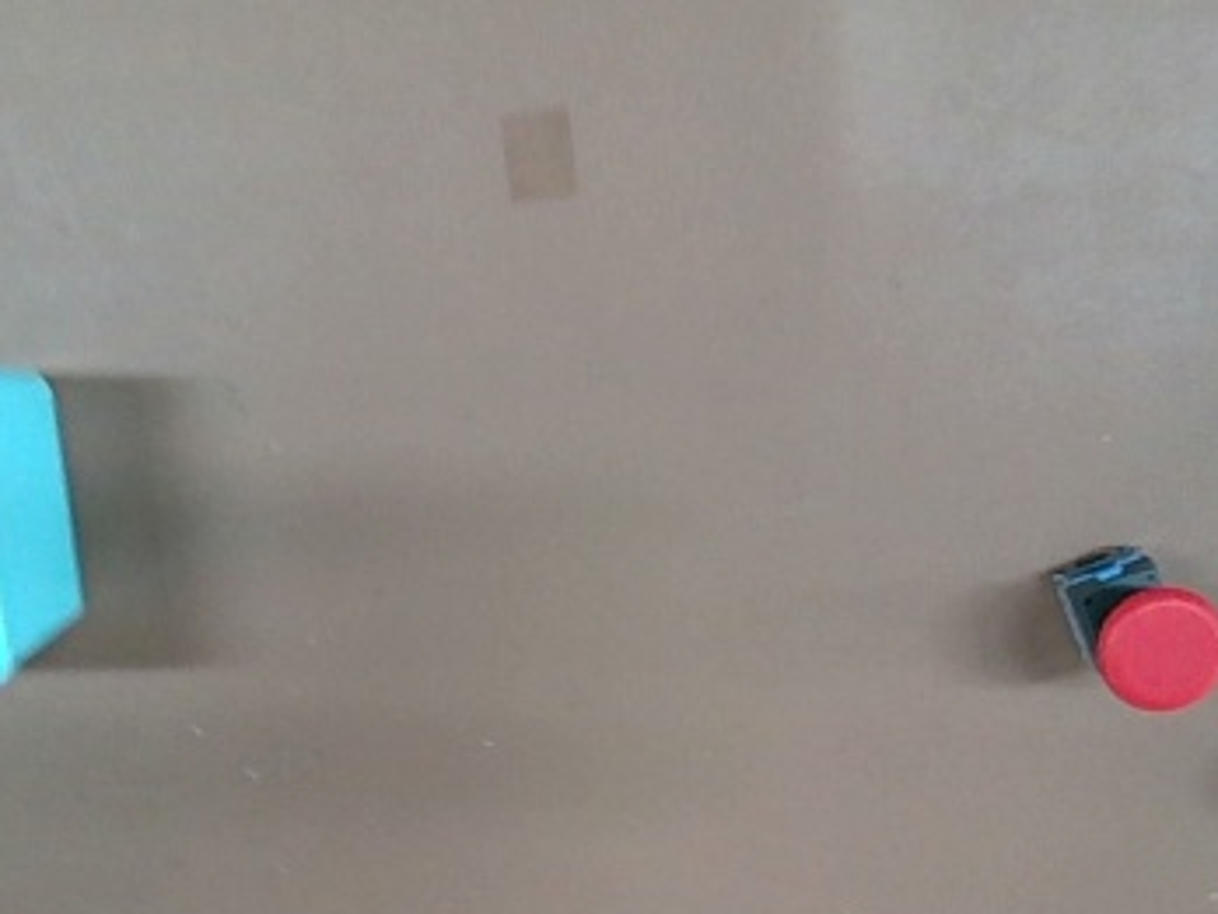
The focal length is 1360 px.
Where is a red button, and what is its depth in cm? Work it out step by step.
Location: (1167, 642)
Endpoints: (1163, 590), (1163, 709)
Apparent size = 709 − 590 = 119 px
Actual size ≈ 3.6 cm
Depth = focal length × actual size / apparent size = 1360 × 3.6 / 119 = 41.1 cm
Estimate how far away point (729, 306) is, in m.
0.470
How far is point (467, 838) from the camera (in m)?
0.528
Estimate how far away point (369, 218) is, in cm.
47.6
